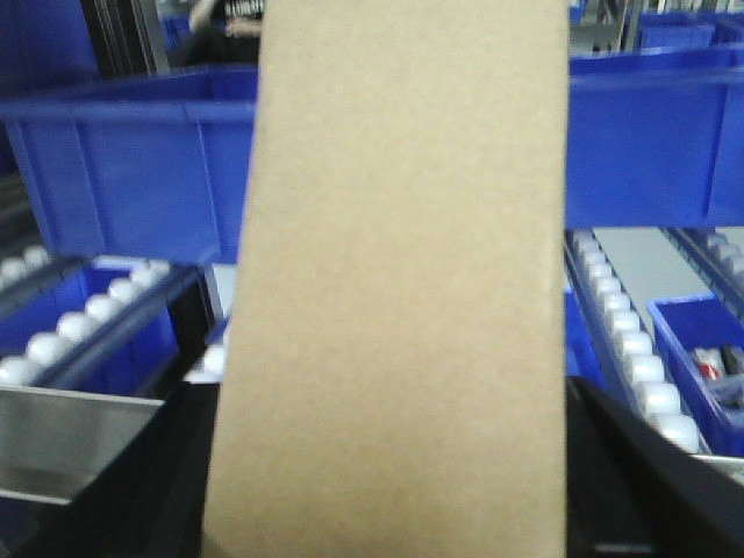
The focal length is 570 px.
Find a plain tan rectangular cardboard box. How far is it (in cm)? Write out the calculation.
Pixel: (395, 292)
Endpoints: (239, 278), (563, 279)
Apparent size = sqrt((563 - 239)**2 + (279 - 278)**2) = 324 px
Physical size ~ 4.6 cm
Depth = focal length * physical size / apparent size = 570 * 4.6 / 324 = 8.1 cm
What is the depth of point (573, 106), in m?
0.587
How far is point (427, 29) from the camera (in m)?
0.085
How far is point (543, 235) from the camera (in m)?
0.079
